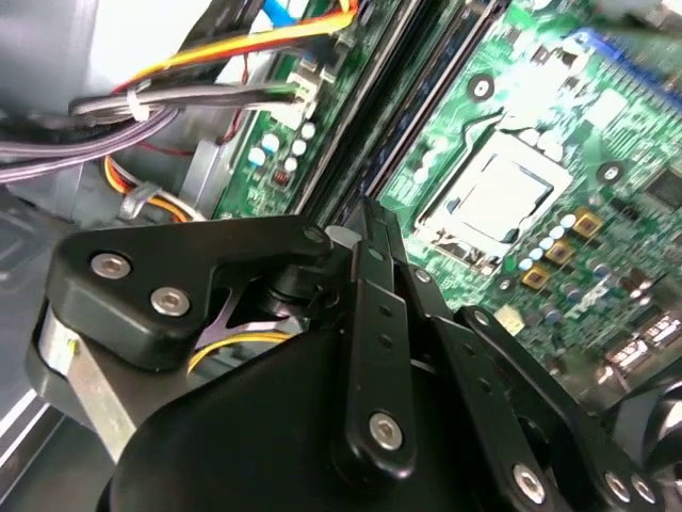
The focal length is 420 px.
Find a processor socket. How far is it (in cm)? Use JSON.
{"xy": [505, 186], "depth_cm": 19.8}
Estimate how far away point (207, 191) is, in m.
0.224
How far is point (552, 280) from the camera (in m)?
0.229
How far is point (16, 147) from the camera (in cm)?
12.8
